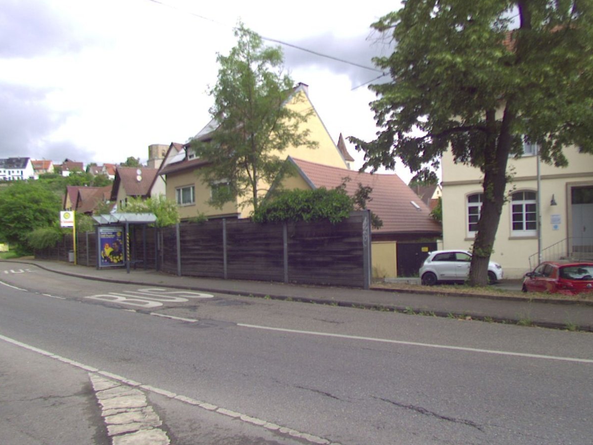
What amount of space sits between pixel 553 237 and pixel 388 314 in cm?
1674

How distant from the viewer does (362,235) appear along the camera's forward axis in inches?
526

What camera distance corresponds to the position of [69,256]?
31348mm

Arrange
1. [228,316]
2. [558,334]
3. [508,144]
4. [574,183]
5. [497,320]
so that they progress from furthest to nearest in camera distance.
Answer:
[574,183] → [508,144] → [228,316] → [497,320] → [558,334]

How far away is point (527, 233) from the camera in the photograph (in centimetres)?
2399

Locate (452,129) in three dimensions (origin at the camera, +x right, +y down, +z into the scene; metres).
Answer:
(4.59, -2.64, 14.98)

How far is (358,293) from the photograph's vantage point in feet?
41.9

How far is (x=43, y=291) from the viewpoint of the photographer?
17410 millimetres

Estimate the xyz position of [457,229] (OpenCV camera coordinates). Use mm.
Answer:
(7930, 327, 24884)

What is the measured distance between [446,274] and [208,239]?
35.9 ft

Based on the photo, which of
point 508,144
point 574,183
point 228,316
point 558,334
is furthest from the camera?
point 574,183

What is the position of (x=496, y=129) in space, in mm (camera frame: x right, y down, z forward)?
(5704, -2584, 14644)

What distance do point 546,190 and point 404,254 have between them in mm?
7098

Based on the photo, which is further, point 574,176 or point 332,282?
point 574,176

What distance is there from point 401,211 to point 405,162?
61.0 feet

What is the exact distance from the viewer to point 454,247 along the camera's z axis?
2493 cm

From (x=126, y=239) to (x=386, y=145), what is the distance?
12.8m

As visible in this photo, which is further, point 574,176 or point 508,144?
point 574,176

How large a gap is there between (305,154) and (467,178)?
612 inches

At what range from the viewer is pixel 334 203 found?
13.8m

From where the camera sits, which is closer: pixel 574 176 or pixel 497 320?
pixel 497 320

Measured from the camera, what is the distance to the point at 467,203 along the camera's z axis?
2494cm

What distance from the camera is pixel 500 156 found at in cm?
1339
